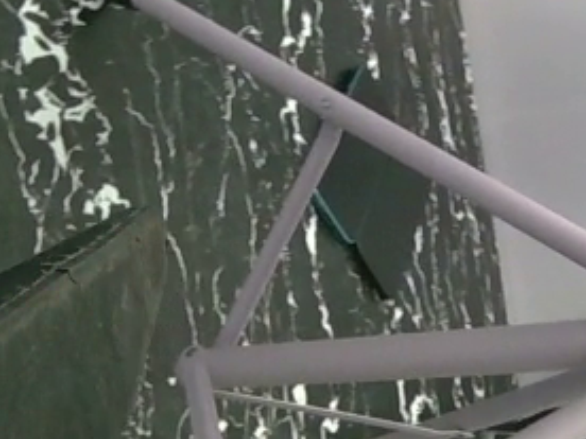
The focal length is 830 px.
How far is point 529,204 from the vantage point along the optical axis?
0.320 meters

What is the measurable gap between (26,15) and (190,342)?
19.1cm

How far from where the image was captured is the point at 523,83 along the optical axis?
3.017 ft

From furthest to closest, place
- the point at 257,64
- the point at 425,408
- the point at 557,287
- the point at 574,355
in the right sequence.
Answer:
the point at 557,287 > the point at 425,408 > the point at 257,64 > the point at 574,355

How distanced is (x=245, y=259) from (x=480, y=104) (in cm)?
50.1

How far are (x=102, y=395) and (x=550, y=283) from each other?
2.729 feet

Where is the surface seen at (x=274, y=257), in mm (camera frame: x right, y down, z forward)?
(-7, 17, 407)

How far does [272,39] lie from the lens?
0.583 metres

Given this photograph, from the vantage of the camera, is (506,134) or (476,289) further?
(506,134)

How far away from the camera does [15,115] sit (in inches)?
15.59

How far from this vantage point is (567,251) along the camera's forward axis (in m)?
0.314

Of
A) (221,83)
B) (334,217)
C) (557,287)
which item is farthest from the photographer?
(557,287)

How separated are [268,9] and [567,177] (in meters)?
0.458

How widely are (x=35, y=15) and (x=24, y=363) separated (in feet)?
1.109

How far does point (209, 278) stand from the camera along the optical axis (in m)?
0.495

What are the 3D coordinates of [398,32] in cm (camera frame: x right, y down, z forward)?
(9.9, -17.6, 76.7)

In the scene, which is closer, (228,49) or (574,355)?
(574,355)

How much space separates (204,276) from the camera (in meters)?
0.493

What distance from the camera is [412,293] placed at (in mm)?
720

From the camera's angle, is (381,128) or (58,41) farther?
(58,41)

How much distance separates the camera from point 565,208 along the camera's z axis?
89.4cm

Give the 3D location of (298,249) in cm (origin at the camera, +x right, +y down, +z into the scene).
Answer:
(0.5, 1.9, 57.7)

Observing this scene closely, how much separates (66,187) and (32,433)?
0.319m
